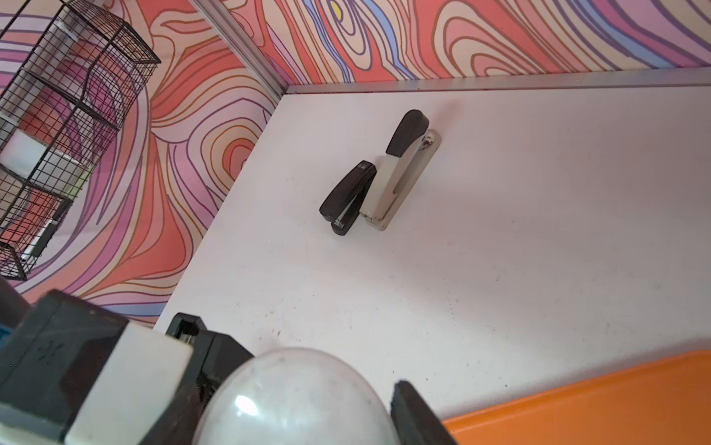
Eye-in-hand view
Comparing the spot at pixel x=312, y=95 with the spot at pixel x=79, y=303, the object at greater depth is the spot at pixel x=312, y=95.
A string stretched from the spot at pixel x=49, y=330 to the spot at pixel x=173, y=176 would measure 664 mm.
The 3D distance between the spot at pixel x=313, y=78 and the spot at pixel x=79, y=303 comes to 708 mm.
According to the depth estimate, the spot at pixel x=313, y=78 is 720 mm from the camera.
